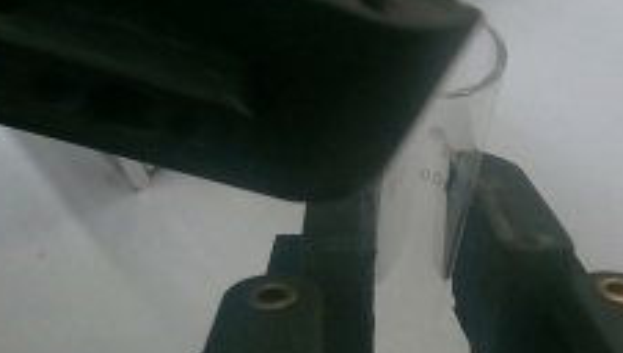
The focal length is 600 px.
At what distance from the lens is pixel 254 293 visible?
0.074 metres

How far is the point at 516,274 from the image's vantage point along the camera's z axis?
0.243ft

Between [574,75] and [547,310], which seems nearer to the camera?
[547,310]

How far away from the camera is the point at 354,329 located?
0.258 feet

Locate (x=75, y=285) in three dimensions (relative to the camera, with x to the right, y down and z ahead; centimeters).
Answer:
(-7.8, 3.7, 20.7)

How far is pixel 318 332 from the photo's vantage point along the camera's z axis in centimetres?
6.7

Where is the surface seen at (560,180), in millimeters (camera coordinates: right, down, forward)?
(94, 2, 217)

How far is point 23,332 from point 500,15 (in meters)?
0.237

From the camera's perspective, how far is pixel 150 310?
7.82 inches

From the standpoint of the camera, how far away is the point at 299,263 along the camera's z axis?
7.9 centimetres

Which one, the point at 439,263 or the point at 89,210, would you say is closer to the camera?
the point at 439,263

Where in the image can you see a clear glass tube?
(434, 202)

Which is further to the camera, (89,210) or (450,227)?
(89,210)

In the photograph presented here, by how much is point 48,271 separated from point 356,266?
16.6cm

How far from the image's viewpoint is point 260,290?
7.5 cm

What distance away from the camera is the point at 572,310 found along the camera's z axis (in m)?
0.070

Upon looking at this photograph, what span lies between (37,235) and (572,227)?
0.624ft

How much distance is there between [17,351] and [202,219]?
71mm
